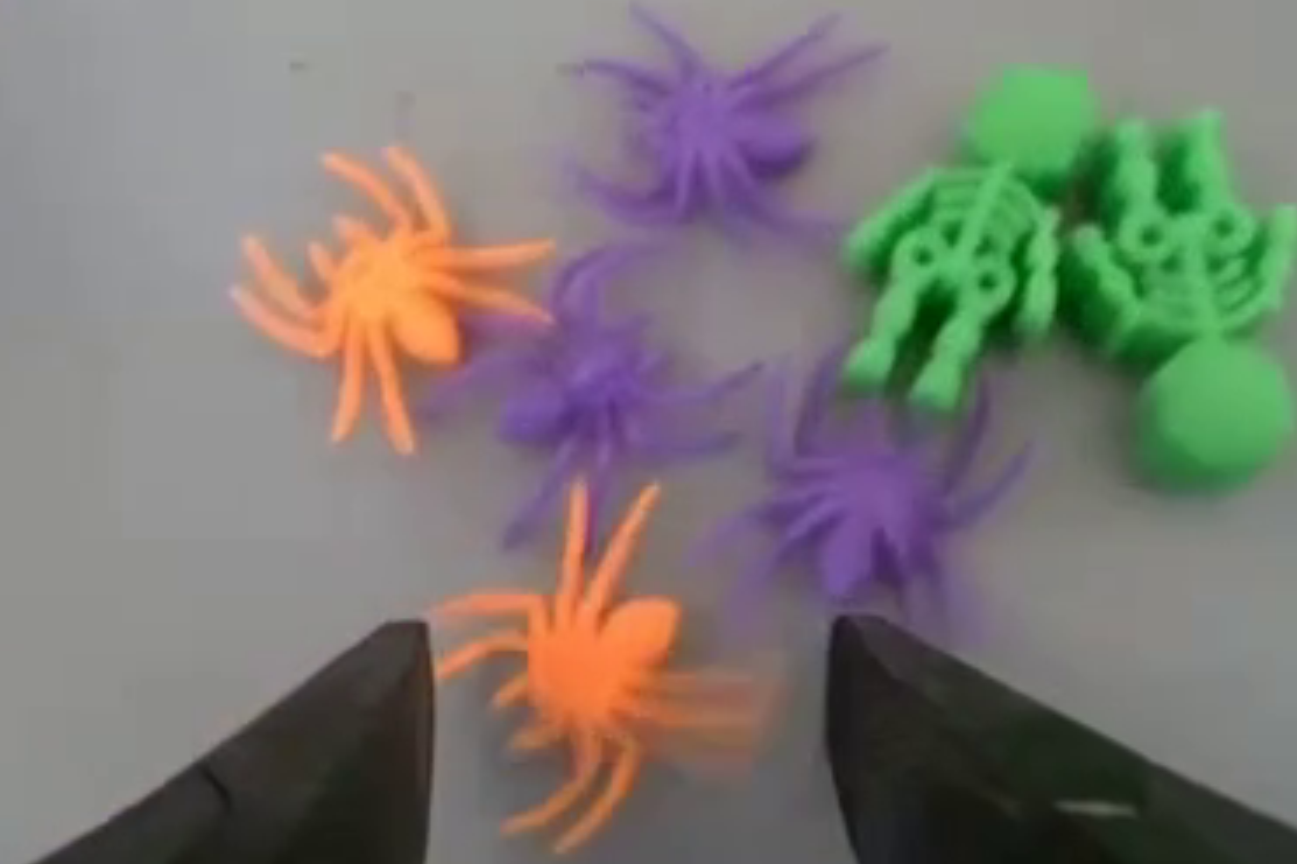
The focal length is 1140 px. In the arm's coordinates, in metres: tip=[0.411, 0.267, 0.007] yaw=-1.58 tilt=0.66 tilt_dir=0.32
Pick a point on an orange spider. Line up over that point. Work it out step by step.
Orange spider: at (599, 680)
Where the gripper would land: (655, 694)
Gap right in the picture ≈ -0.005 m
Gap up in the picture ≈ 0.001 m
Picture right, in the arm's axes = (cos(yaw), sin(yaw)) = (cos(-1.58), sin(-1.58)) = (-0.009, -1.000)
Picture up, in the arm's axes = (-sin(yaw), cos(yaw)) = (1.000, -0.009)
Move = gap right × picture right + gap up × picture up = -0.005 × (-0.009, -1.000) + 0.001 × (1.000, -0.009) = (0.001, 0.005) m
Target = tip + move = (0.411, 0.267) + (0.001, 0.005) = (0.412, 0.272) m
Distance to move = √(0.001² + 0.005²) = 0.005 m
Lined up to begin with (within 0.02 m)? 0.005 < 0.02, so yes
